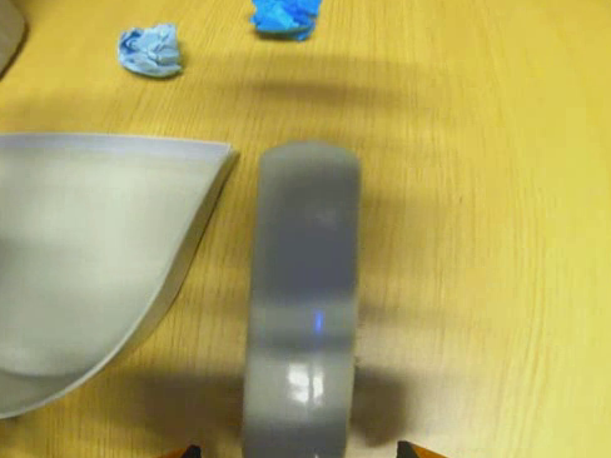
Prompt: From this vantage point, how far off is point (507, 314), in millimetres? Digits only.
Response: 174

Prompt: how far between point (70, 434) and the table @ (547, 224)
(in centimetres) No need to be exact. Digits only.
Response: 27

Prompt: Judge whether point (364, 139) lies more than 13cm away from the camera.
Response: yes

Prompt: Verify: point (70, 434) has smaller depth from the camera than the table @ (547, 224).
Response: yes

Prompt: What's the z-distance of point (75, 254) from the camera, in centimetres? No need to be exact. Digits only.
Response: 19

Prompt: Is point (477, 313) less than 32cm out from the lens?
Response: yes

